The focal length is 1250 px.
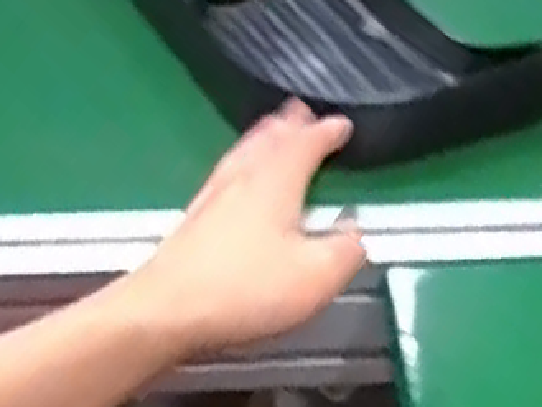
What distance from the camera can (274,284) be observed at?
470mm

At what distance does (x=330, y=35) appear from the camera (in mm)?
763

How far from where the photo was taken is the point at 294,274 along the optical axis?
475mm

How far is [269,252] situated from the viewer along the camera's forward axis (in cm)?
47.8

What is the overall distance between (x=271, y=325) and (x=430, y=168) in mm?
188

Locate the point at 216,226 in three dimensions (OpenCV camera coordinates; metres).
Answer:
(-0.021, 0.009, 0.490)

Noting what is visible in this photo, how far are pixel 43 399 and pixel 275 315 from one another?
0.093 meters

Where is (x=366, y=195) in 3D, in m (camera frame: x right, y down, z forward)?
(0.047, -0.004, 0.614)

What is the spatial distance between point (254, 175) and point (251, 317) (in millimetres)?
69

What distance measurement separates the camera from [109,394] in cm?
44.9

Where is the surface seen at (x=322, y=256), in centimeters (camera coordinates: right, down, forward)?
(2.0, 2.0, 48.4)

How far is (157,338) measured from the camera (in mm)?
452

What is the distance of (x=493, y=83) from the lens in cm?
63.1

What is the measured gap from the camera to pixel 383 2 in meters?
0.822

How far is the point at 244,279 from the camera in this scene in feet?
1.534

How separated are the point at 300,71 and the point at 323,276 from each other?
0.260 metres
